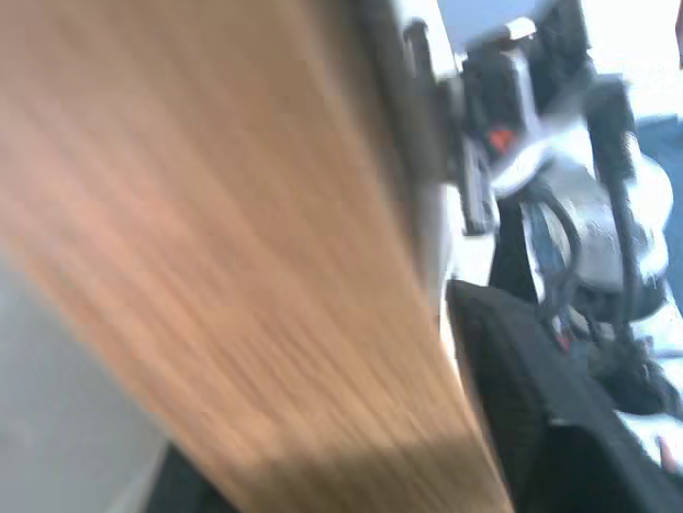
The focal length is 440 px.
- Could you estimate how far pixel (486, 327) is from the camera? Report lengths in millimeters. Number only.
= 73
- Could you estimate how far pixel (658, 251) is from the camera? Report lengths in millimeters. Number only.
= 265
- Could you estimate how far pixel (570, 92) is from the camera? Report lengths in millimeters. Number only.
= 150
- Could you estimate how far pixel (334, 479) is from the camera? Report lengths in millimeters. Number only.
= 63
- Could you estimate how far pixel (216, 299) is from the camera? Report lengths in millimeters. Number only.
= 54
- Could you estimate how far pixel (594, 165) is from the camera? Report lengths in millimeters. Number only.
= 154
